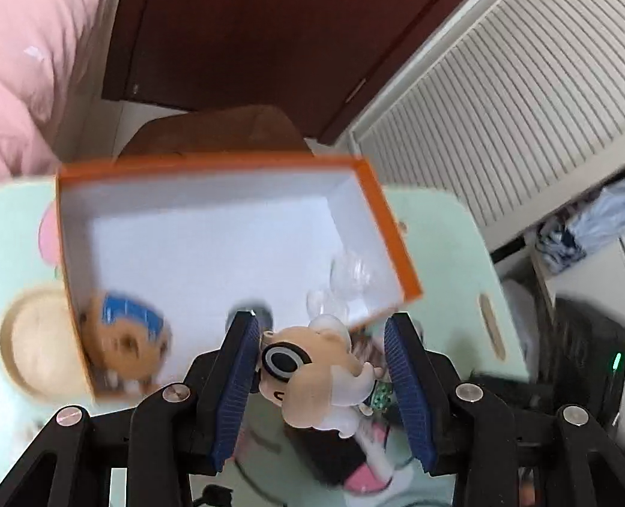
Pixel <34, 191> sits 0.213 m from the camera.
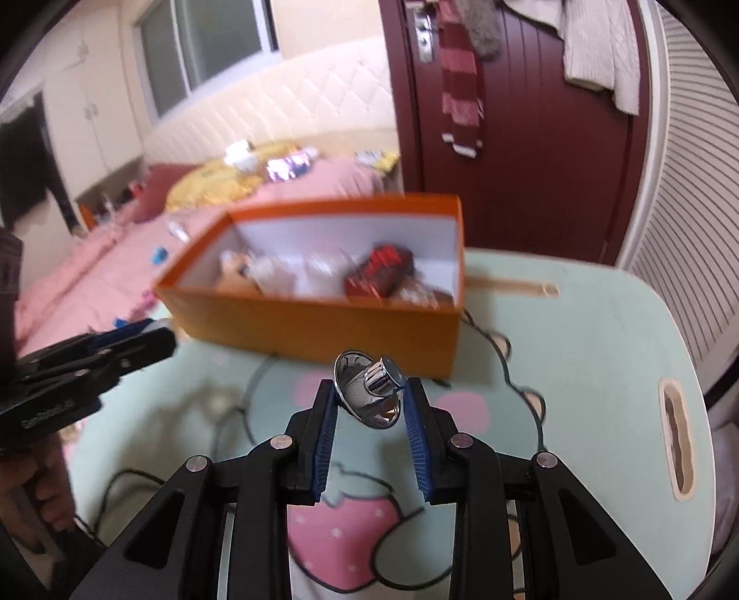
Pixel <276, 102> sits 0.829 m from the camera.
